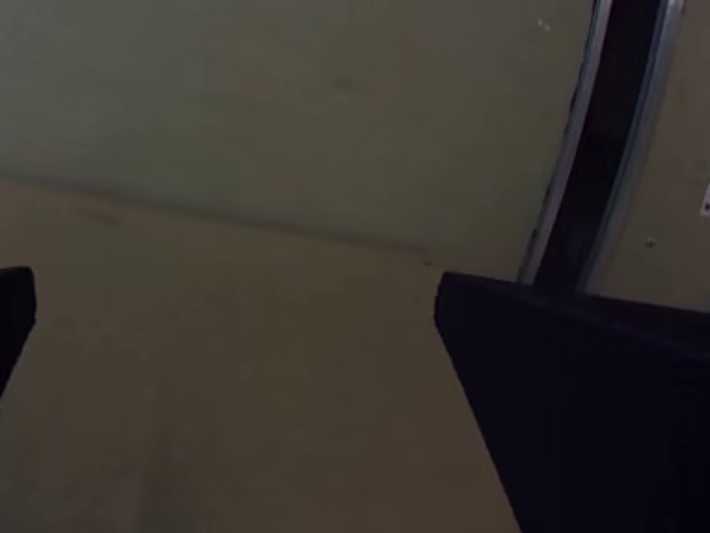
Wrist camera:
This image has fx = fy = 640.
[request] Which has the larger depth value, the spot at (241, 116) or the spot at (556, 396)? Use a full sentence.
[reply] Of the spot at (241, 116) and the spot at (556, 396), the one with the larger depth is the spot at (241, 116).
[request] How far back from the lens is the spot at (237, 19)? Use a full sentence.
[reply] The distance between the lens and the spot at (237, 19) is 507mm.
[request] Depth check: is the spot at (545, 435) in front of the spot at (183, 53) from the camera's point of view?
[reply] yes
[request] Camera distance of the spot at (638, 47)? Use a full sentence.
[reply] Relative to the camera, the spot at (638, 47) sits at a depth of 592mm.
